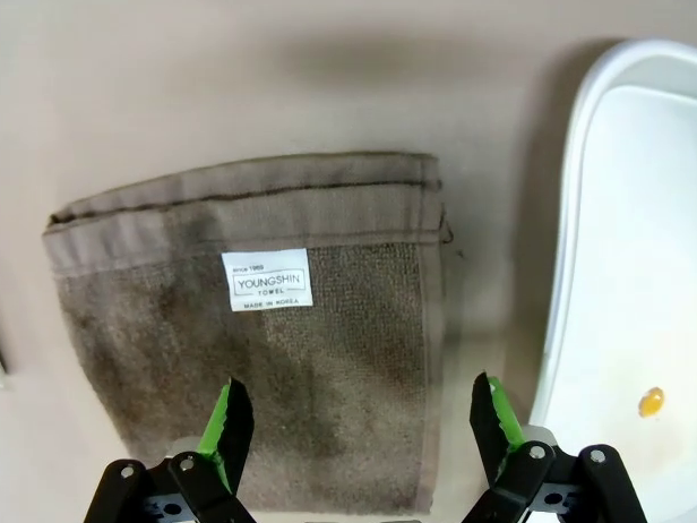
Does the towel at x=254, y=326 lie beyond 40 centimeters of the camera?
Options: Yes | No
No
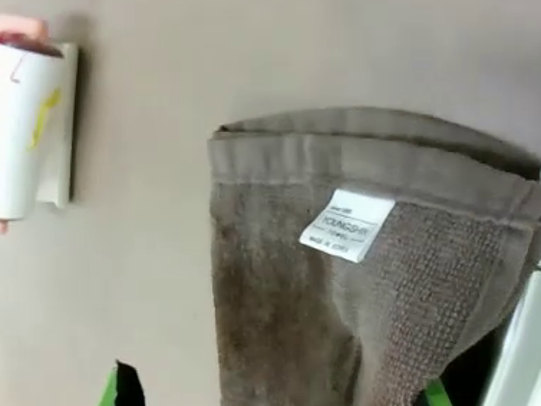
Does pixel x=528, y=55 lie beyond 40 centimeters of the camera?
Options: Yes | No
No
